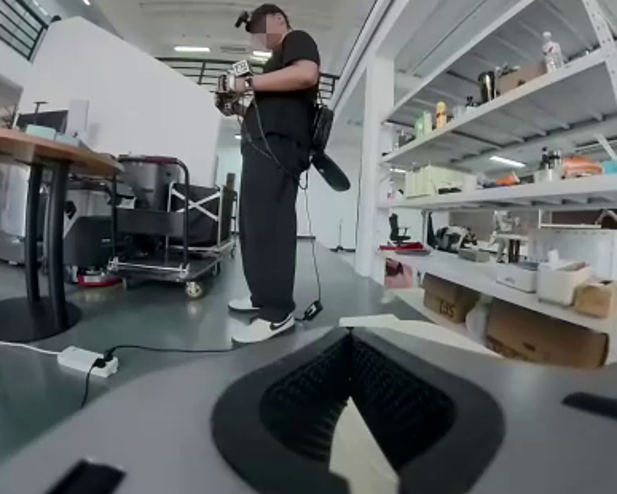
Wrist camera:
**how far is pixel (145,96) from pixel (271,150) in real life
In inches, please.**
115.6 inches.

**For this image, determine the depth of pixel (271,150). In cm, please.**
104.8 centimetres.

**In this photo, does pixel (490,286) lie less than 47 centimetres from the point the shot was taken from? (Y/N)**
N.

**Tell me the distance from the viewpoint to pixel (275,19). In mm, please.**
1006 millimetres.

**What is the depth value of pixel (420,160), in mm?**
1774 millimetres.

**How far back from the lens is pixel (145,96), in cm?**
256.7 centimetres.

